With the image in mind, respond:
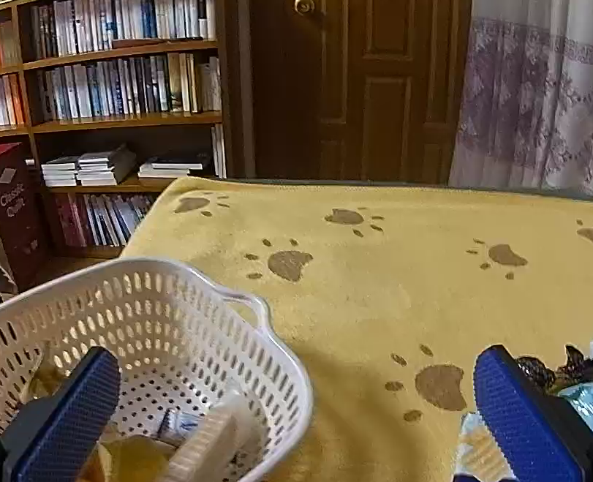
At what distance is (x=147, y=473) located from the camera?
7.62 inches

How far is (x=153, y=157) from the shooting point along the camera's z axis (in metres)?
1.723

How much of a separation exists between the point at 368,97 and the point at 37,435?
1.692 metres

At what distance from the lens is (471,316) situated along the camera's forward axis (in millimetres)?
350

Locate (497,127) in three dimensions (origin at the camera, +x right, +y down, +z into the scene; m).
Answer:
(0.640, -0.356, 1.300)

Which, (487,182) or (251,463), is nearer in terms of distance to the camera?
(251,463)

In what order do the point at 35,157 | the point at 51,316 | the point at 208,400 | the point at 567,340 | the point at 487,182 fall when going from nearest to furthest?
the point at 51,316, the point at 208,400, the point at 567,340, the point at 487,182, the point at 35,157

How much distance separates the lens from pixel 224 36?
1.369 metres

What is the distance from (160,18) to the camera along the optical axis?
4.442 ft

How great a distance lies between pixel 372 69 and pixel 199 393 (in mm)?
1533

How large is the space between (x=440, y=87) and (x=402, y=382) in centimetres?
153.6

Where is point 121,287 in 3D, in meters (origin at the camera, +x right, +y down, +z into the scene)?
(-0.111, 0.030, 0.272)

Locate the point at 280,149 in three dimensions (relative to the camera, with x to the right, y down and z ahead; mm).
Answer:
(-63, -359, 1750)

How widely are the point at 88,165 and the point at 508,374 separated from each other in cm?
173.3

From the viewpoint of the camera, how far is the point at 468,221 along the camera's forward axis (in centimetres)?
48.1

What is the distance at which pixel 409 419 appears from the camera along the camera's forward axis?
268 mm

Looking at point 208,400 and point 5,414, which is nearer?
point 5,414

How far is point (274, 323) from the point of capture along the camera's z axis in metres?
0.338

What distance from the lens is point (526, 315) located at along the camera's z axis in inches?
13.67

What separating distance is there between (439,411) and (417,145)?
5.114ft

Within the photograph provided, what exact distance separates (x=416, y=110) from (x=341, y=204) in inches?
50.61

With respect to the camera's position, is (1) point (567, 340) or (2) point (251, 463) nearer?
(2) point (251, 463)

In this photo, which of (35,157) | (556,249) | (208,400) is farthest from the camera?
(35,157)
